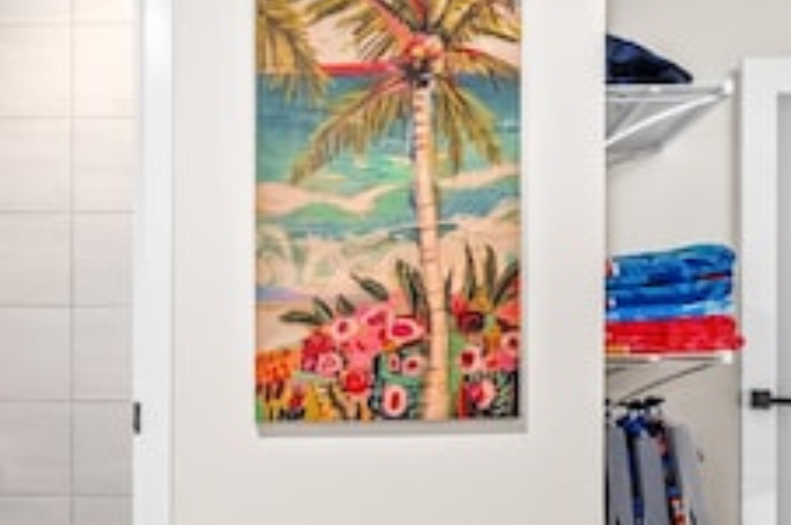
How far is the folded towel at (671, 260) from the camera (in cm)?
331.1
